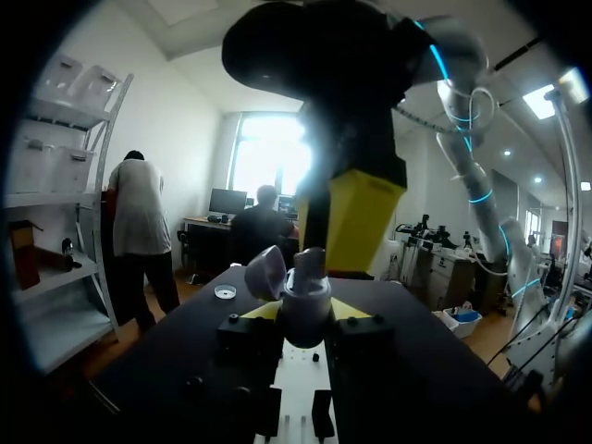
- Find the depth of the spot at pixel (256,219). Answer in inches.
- Its depth is about 58.3 in.
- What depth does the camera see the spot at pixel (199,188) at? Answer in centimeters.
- Looks like 252.8 cm.
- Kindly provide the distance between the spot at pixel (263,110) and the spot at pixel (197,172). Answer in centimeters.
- Around 142.4 cm.
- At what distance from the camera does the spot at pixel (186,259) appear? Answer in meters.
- The camera is 2.314 m from the spot at pixel (186,259).
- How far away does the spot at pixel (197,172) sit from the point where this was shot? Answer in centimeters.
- It's 242.2 cm away.
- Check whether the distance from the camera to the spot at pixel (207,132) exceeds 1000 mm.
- Yes
